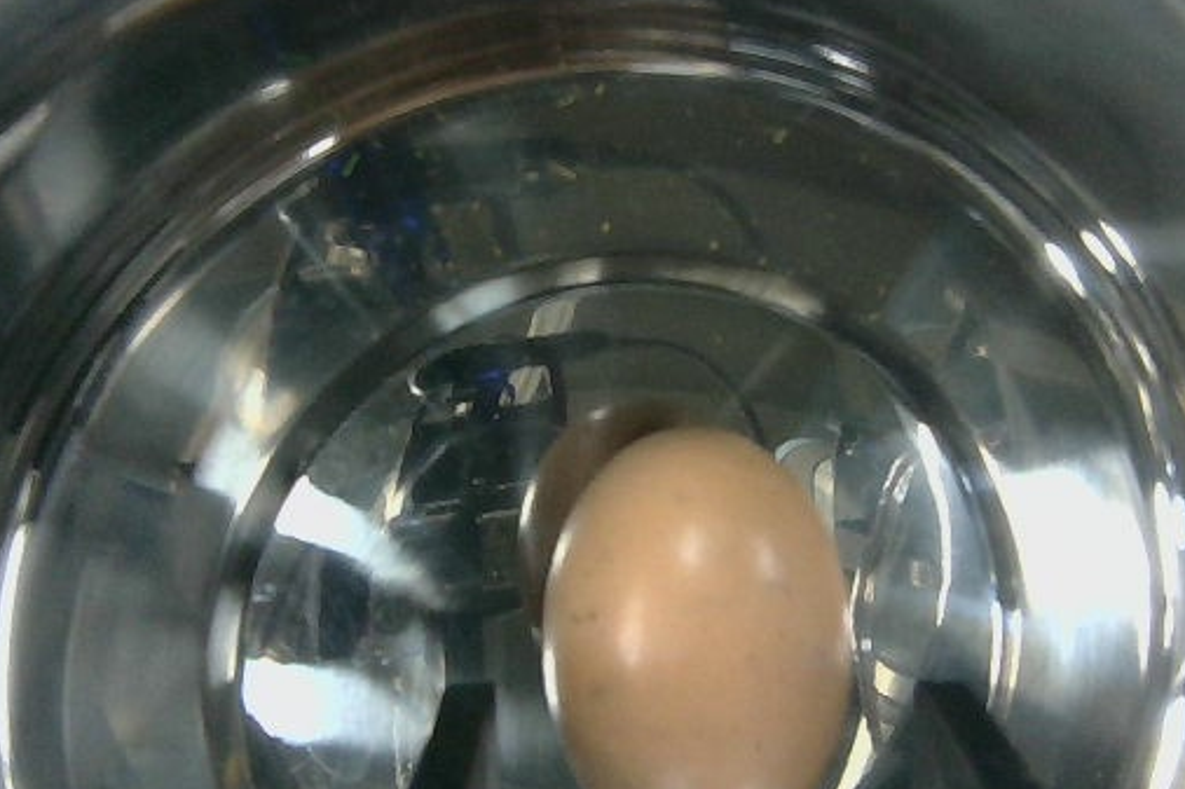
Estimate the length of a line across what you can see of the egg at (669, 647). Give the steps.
Real size: about 4.2 cm
Edge pixels: (544, 647), (848, 647)
Size in pixels = 848 - 544 = 304 px
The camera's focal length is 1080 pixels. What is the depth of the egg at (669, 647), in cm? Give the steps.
Distance = focal length * real size / size in pixels = 1080 * 4.2 / 304 = 14.9 cm
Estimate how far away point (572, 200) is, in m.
0.17
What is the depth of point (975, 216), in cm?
16.7
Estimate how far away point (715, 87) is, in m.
0.16
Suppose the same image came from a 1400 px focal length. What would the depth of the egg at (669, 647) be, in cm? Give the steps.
Distance = focal length * real size / size in pixels = 1400 * 4.2 / 304 = 19.3 cm
